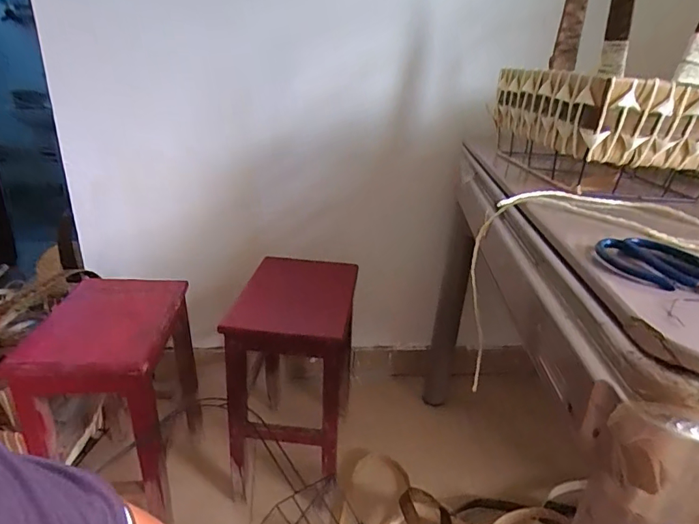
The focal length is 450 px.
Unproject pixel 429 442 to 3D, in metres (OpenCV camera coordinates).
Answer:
(0.237, 0.537, 1.350)

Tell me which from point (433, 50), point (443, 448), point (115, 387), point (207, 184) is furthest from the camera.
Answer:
point (443, 448)

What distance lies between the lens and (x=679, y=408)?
0.287 metres

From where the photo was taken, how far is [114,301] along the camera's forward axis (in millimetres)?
914

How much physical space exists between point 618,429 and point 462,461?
106.8cm

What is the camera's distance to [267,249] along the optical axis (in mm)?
1368

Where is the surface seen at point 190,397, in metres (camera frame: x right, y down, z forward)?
(-0.392, 0.334, 1.123)

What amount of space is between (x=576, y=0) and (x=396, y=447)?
1198 millimetres

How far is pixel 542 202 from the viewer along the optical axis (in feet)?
1.890

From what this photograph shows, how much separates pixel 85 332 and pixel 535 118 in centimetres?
84.1

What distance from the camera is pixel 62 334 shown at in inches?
31.16

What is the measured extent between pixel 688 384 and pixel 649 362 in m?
0.024

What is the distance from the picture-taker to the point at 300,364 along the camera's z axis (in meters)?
1.333

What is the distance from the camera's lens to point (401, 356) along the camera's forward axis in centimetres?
143.9

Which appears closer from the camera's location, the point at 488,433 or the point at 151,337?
the point at 151,337

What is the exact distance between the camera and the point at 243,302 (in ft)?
3.416

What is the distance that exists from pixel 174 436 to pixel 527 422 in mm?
934

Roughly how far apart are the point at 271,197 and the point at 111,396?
64.5 centimetres

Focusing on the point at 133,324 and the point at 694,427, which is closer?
the point at 694,427

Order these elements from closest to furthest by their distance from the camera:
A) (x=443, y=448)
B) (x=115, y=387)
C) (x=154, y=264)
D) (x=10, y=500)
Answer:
(x=10, y=500) → (x=115, y=387) → (x=443, y=448) → (x=154, y=264)

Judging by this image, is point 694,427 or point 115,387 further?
point 115,387

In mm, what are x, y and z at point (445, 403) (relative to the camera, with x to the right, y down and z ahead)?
(292, 429, 1382)

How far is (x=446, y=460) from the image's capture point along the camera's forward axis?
1305 millimetres
